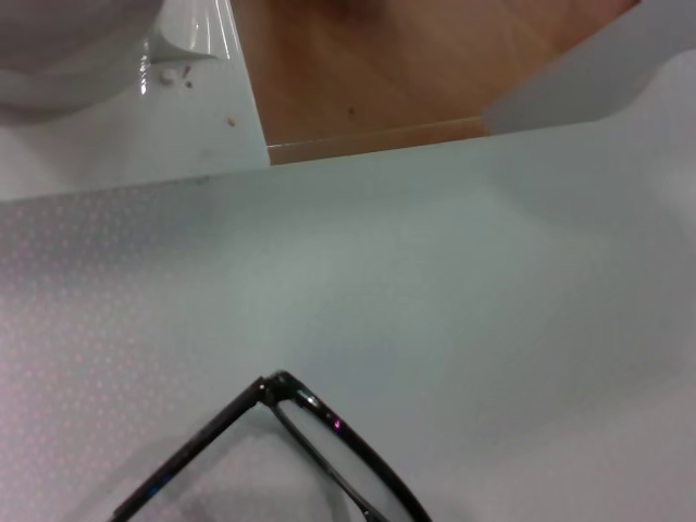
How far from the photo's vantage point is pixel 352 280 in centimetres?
18.5

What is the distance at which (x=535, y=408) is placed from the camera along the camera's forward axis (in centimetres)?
20.6

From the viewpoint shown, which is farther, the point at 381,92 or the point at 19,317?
the point at 381,92

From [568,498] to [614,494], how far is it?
19 millimetres

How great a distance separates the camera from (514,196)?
0.685ft

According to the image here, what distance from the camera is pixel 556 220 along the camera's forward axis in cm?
21.5

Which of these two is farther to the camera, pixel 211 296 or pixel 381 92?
pixel 381 92

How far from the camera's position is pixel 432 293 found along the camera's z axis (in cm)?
19.5

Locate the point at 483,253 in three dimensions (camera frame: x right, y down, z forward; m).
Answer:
(0.039, -0.003, 0.203)

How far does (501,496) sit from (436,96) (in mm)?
789

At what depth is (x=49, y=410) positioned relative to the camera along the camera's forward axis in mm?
157

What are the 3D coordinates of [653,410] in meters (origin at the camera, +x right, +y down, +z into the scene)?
(0.100, 0.050, 0.224)

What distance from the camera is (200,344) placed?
17.0 cm

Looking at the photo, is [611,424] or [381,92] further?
[381,92]

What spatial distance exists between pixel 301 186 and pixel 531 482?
11.3 cm

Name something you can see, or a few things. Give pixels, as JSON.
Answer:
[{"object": "wooden floor", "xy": [381, 65]}]

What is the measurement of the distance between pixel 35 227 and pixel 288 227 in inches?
2.44

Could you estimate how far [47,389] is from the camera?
15.7 cm
